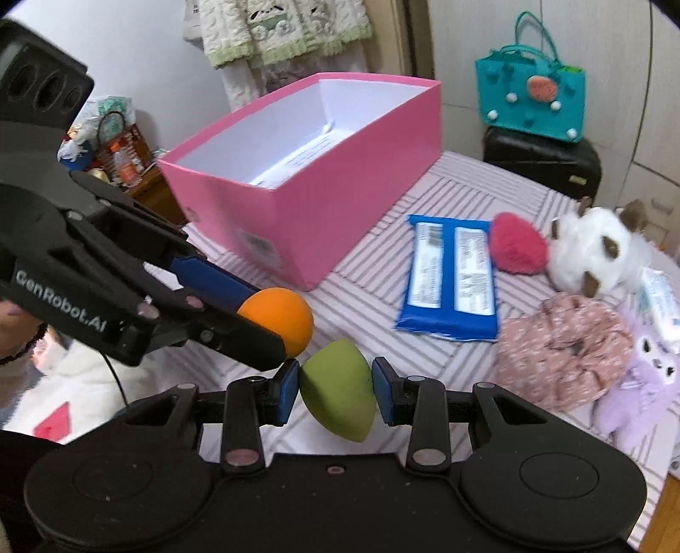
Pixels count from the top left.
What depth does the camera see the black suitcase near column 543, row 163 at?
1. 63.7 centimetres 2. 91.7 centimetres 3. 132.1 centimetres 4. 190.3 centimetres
1.
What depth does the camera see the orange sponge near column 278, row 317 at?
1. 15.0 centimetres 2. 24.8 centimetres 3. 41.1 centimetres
1.
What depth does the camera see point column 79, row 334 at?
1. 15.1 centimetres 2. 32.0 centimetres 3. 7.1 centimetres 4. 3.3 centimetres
3.
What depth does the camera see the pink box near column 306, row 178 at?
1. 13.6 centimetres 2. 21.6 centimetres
2.
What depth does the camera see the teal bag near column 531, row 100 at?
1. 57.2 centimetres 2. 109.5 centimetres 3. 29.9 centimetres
1.
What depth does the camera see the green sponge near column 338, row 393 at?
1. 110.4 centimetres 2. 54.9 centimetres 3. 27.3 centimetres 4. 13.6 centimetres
4.
